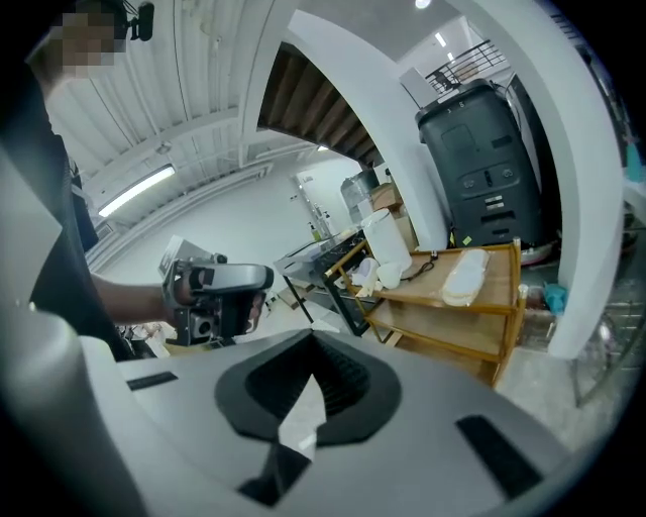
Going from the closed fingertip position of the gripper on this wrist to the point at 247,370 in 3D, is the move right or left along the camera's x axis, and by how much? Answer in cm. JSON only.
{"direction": "left", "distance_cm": 2.4}

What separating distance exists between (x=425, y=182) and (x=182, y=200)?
11.221 feet

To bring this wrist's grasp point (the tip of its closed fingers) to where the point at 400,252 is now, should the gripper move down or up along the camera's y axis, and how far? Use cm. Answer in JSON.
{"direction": "up", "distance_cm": 7.7}

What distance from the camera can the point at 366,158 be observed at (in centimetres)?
264.1

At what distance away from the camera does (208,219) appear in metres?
2.721

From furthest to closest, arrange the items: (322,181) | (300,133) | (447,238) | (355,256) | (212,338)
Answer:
(322,181) → (300,133) → (447,238) → (355,256) → (212,338)

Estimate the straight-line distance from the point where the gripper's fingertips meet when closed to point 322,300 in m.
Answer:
1.322

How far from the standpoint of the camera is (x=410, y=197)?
0.826 meters

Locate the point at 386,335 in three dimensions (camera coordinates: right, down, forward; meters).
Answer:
(0.473, 0.529, 0.933)

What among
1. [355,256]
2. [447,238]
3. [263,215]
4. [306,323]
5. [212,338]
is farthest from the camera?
[263,215]

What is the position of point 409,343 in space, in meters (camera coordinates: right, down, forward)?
(0.629, 0.581, 0.872)

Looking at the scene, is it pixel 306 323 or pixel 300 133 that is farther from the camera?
pixel 300 133

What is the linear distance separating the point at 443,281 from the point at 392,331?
0.695m

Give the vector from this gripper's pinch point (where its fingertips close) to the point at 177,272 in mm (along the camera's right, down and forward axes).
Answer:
(-173, -36, 50)

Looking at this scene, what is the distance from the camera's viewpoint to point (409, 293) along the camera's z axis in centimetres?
47.6

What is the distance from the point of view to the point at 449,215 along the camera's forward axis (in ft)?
3.439

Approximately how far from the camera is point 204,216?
268.7 centimetres

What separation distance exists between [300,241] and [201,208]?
2273 millimetres

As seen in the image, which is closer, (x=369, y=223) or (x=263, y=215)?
(x=369, y=223)

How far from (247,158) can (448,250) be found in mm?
3318

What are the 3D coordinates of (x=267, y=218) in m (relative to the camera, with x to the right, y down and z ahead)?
(-1.076, -0.879, 3.214)

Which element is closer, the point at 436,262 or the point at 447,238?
the point at 436,262

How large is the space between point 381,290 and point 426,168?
3.461 ft

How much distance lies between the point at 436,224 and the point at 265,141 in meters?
2.966

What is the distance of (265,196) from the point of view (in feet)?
10.535

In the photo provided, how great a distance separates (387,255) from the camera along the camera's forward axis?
1.982 feet

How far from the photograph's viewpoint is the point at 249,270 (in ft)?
0.502
